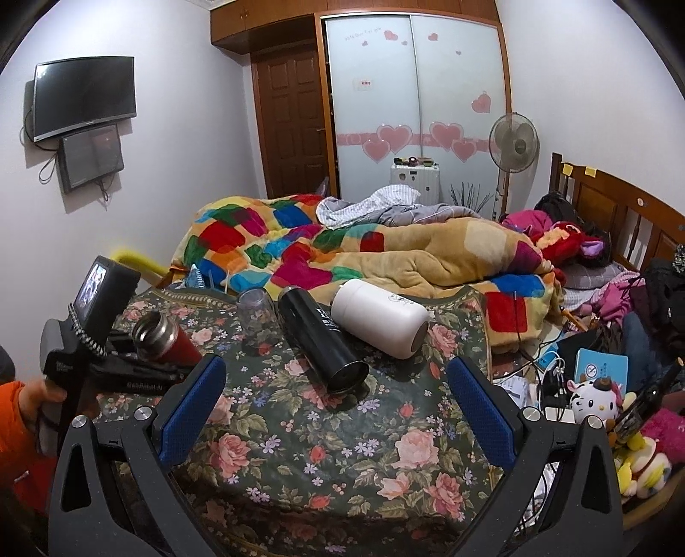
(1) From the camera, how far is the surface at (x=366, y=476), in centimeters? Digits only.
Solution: 23.9
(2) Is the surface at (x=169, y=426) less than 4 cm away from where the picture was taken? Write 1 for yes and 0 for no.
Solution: 0
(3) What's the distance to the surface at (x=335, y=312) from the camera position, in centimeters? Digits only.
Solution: 39.7
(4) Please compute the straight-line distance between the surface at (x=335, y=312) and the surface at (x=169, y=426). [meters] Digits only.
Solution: 0.337
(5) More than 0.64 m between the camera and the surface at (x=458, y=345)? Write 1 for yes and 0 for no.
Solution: 0
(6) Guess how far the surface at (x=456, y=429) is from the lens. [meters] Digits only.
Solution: 0.274
